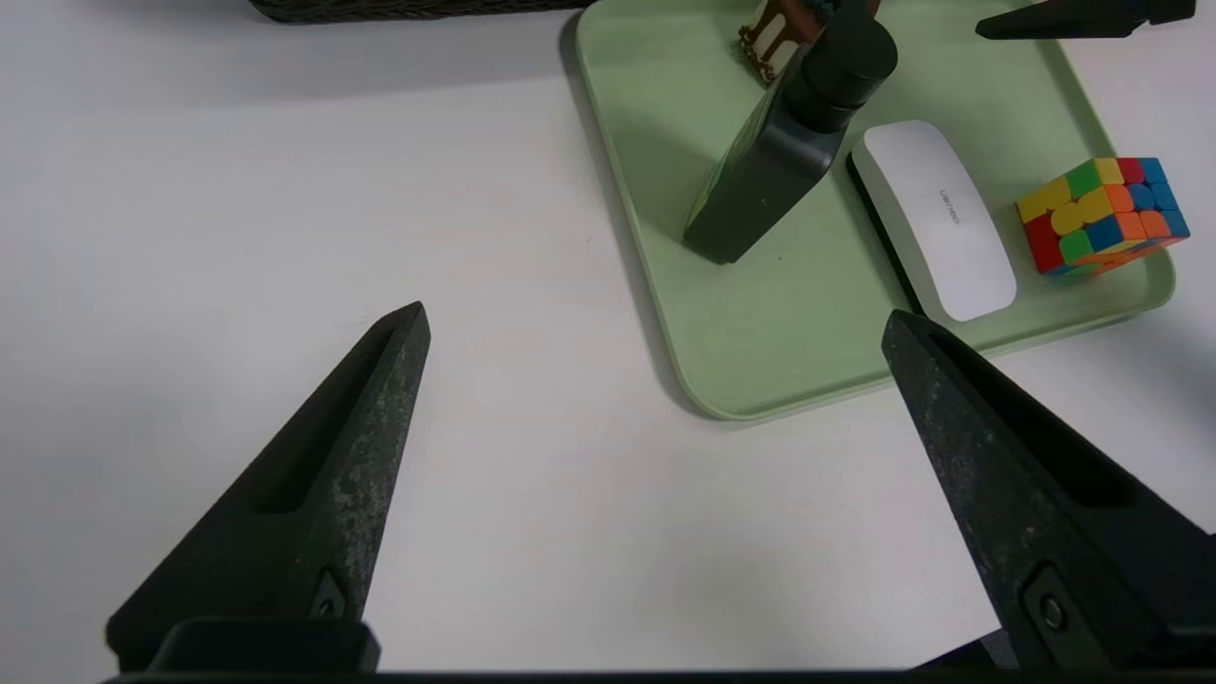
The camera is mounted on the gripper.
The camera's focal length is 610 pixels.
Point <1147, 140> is 0.0 cm above the work surface.
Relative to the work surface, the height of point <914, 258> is 2.4 cm.
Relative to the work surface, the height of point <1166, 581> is 24.3 cm.
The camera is 29.9 cm above the work surface.
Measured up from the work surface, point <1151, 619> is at 24.4 cm.
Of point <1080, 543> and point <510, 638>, point <1080, 543> is higher.
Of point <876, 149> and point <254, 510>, point <876, 149> is lower.
